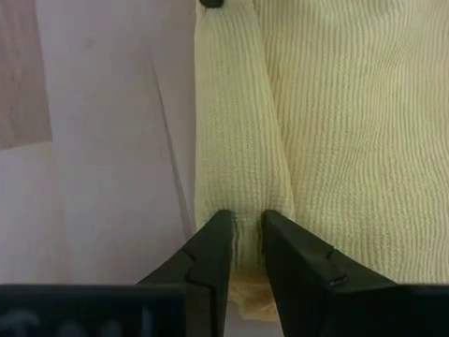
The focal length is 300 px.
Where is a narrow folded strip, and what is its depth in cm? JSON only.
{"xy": [244, 202], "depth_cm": 10.3}
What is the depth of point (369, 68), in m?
0.120
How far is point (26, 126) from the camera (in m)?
0.101
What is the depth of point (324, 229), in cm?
10.8
